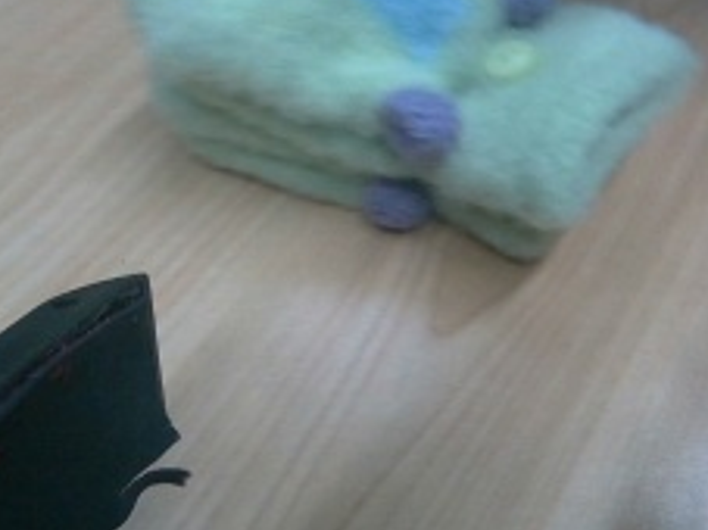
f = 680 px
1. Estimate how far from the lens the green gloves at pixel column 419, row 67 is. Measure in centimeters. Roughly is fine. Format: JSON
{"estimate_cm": 14}
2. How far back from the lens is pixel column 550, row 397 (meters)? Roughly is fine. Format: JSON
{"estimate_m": 0.13}
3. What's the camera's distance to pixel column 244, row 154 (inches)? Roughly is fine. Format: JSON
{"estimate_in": 7}
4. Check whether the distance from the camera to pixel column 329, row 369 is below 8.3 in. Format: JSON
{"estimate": true}
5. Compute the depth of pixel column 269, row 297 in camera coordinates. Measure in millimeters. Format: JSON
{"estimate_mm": 152}
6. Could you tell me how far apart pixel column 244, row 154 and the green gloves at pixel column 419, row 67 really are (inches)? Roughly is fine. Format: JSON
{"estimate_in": 2}
